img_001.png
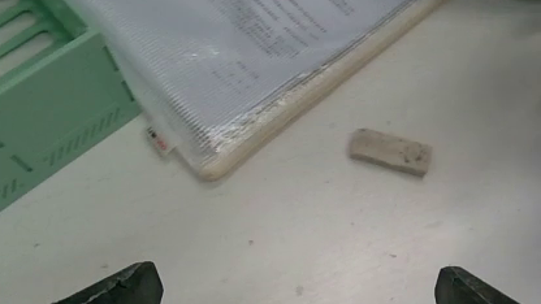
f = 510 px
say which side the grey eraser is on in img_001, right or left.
right
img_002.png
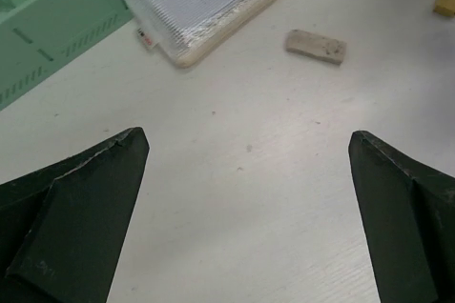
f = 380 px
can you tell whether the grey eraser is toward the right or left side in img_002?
right
